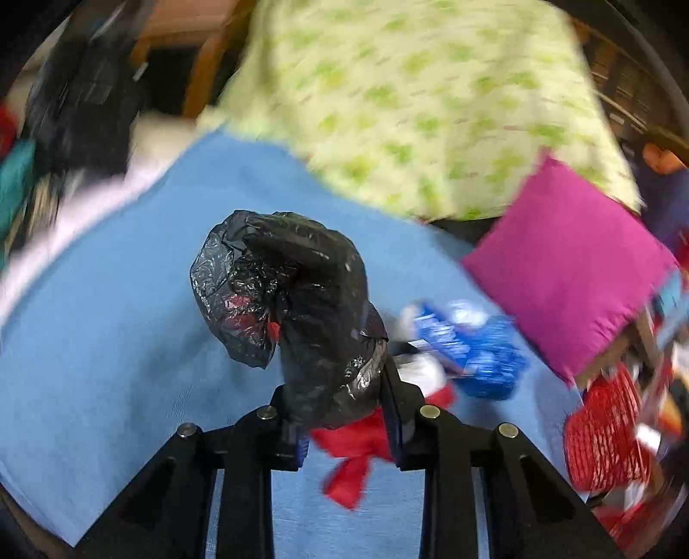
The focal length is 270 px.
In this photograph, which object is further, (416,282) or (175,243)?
(416,282)

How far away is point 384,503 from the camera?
6.19 inches

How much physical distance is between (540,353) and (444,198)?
60.3 cm

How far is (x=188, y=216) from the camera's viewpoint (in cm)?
34.6

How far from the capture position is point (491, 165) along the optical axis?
651mm

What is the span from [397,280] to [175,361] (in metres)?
0.322

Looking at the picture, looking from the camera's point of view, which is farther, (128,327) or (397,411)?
(128,327)

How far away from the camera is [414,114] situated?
747mm

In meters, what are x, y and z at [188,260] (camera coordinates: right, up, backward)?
(-0.190, 0.041, -0.281)

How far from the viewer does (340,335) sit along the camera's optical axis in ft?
0.296

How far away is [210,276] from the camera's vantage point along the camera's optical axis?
4.00 inches

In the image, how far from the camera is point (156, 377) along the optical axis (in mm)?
170

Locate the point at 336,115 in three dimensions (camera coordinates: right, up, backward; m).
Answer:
(-0.024, 0.585, -0.716)

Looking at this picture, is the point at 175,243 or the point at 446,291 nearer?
the point at 175,243

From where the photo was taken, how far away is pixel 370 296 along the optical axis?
0.349m

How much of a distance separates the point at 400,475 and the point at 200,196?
0.497 metres

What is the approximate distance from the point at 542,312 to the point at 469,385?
267 millimetres

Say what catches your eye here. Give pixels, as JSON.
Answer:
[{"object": "black bag", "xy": [293, 297]}]
